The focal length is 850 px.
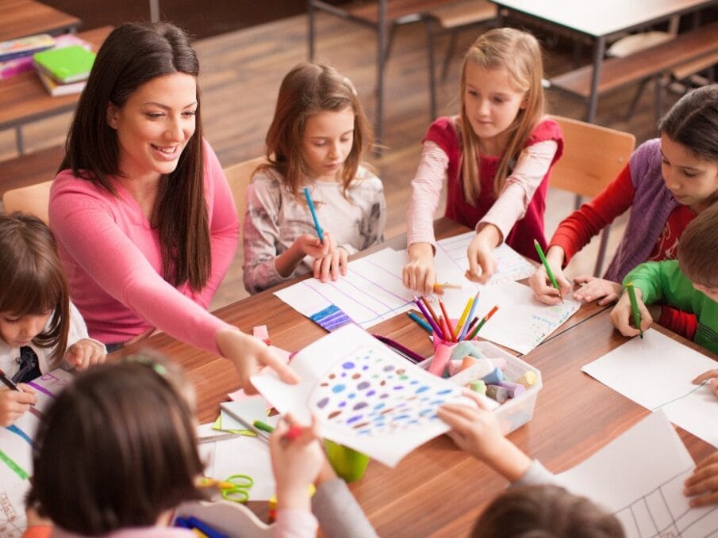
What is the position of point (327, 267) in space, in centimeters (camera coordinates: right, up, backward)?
(-6, 0, -172)

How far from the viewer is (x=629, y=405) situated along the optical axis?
1395mm

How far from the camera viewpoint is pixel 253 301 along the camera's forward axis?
1656 millimetres

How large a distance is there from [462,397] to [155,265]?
0.82 m

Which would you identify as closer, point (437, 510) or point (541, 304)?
point (437, 510)

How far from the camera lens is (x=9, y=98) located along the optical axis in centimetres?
277

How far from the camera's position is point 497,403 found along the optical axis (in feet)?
4.26

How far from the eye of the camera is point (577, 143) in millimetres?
2320

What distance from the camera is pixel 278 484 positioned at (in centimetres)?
103

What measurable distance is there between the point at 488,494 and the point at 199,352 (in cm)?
58

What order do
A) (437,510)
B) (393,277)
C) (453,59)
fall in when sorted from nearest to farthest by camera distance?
(437,510) → (393,277) → (453,59)

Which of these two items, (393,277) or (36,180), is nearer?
(393,277)

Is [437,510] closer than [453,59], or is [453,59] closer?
[437,510]

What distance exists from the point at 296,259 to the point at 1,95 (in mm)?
1503

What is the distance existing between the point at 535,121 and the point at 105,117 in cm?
100

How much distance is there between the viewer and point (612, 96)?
442 cm

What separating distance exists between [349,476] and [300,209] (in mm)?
912

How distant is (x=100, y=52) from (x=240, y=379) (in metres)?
0.66

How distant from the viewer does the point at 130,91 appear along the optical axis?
151cm

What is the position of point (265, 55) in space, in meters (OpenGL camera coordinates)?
(-0.52, 1.19, -4.72)

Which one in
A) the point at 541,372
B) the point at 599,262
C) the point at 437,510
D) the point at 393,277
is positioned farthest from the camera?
the point at 599,262

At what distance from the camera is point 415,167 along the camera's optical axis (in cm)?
374

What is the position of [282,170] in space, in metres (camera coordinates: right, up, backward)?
(-0.18, 0.23, -1.99)
